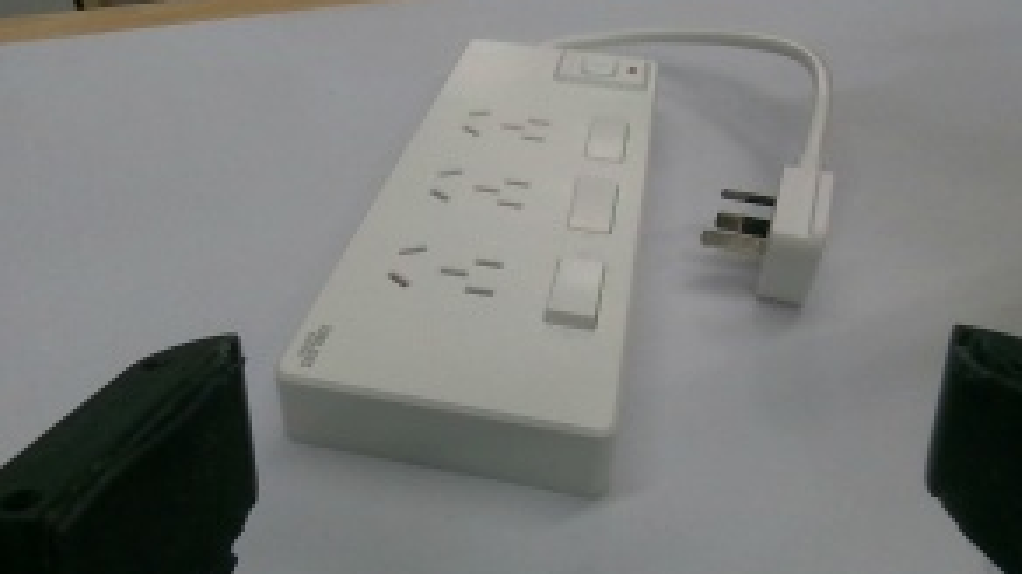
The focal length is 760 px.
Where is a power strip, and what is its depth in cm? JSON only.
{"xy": [453, 365], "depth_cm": 19.4}
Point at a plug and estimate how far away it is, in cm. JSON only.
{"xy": [775, 239], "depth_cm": 23.2}
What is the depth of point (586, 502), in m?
0.193
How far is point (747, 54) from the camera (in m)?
0.401
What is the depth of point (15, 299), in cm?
23.9
